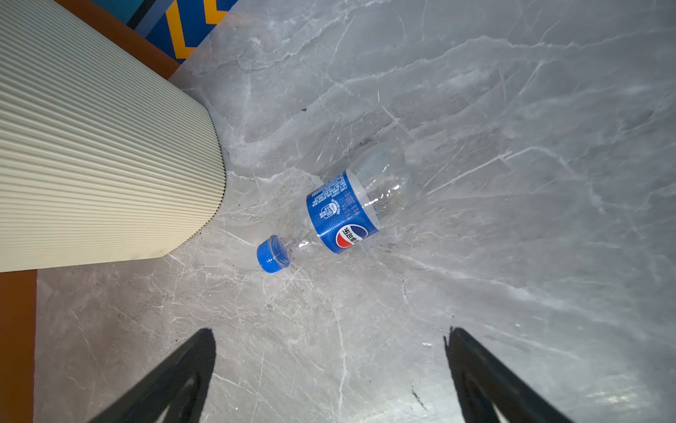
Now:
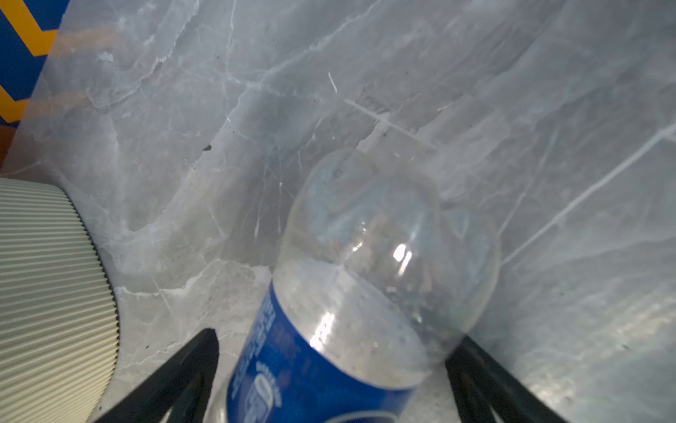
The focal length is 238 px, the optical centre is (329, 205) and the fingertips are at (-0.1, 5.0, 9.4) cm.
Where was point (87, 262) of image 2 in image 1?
[217, 152]
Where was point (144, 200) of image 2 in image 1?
[258, 127]
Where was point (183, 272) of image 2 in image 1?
[271, 170]
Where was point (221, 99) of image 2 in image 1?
[318, 87]
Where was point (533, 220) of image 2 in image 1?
[443, 179]
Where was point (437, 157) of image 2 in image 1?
[413, 143]
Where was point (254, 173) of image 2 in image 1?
[325, 129]
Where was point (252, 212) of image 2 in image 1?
[319, 148]
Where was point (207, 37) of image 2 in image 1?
[320, 51]
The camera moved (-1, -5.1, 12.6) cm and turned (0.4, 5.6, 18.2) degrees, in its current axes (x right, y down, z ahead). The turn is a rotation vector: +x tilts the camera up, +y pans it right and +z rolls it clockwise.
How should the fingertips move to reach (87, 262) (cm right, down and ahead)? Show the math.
Same point in image 1: (217, 152)
Lens distortion: small
Corrected for the turn = (217, 152) rotated by (-0.4, -5.6, -18.2) degrees = (176, 194)
Parallax in x = 176 − 87 = 89 px
Pixels from centre = 176 − 329 = -153 px
Depth = (focal length × move right − pixels from centre × move ahead) ÷ parallax = (238 × (-1) − (-153) × 12.6) ÷ 89 = (-238 − (-1927.8)) ÷ 89 = 1689.8 ÷ 89 = 19.0 cm
Right of the camera ≈ -19.4 cm
Down from the camera ≈ 4.3 cm
From the fingertips = (right, down, depth) − fingertips = (-19.4, 4.3, 19.0) − (-0.1, 5.0, 9.4) = (-19.3, -0.7, 9.6) cm
Between the fingers? no
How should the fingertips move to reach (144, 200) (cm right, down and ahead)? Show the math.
Same point in image 1: (258, 127)
Lens distortion: small
Corrected for the turn = (258, 127) rotated by (-0.4, -5.6, -18.2) degrees = (211, 157)
Parallax in x = 211 − 144 = 67 px
Pixels from centre = 211 − 329 = -118 px
Depth = (focal length × move right − pixels from centre × move ahead) ÷ parallax = (238 × (-1) − (-118) × 12.6) ÷ 67 = (-238 − (-1486.8)) ÷ 67 = 1248.8 ÷ 67 = 18.6 cm
Right of the camera = (x − centre x) × depth ÷ focal length = (144 − 329) × 18.6 ÷ 238 = -14.5 cm
Down from the camera = (y − centre y) × depth ÷ focal length = (200 − 205) × 18.6 ÷ 238 = -0.4 cm
From the fingertips = (right, down, depth) − fingertips = (-14.5, -0.4, 18.6) − (-0.1, 5.0, 9.4) = (-14.4, -5.4, 9.2) cm
Between the fingers? no
